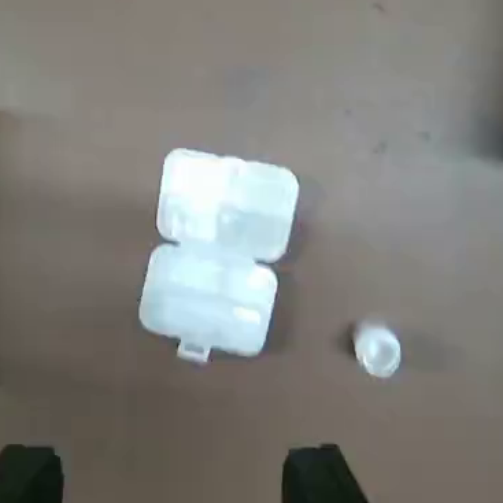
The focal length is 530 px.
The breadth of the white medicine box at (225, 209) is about 9.8 cm.
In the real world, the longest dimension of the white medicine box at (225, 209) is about 16.6 cm.
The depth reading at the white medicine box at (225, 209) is 43.0 cm.
